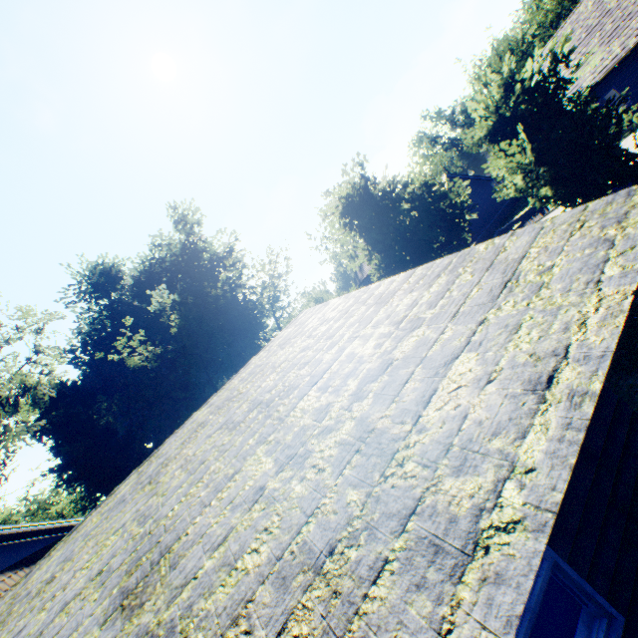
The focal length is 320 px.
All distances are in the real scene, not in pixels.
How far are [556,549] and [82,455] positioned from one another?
1577 inches

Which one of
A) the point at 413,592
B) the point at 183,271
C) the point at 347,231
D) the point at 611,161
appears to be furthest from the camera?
the point at 183,271

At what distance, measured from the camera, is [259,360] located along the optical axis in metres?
7.81

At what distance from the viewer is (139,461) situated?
3406cm

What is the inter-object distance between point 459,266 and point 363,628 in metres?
3.86

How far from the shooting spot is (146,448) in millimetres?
35906

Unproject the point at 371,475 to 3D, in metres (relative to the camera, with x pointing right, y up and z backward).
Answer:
(0.36, -1.08, -2.21)

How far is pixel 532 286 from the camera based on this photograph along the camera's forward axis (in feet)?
9.05

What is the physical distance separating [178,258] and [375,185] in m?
37.7

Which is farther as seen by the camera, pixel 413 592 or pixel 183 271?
pixel 183 271

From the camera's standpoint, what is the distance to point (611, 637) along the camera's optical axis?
2836 millimetres

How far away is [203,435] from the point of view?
5730 mm

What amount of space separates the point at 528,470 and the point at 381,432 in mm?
1114

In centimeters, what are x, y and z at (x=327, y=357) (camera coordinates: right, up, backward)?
(13, -57, -475)

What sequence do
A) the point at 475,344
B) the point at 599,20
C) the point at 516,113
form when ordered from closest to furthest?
the point at 475,344, the point at 516,113, the point at 599,20

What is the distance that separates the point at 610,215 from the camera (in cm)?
285

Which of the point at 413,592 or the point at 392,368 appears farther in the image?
the point at 392,368

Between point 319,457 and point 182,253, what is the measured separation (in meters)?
49.7

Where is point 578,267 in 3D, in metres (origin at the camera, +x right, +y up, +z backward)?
(2.08, 0.41, -2.55)

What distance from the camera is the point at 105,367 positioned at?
37094mm

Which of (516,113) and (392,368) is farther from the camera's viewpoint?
(516,113)

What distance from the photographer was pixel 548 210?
67.2ft

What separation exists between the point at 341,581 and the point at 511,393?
1.46 m
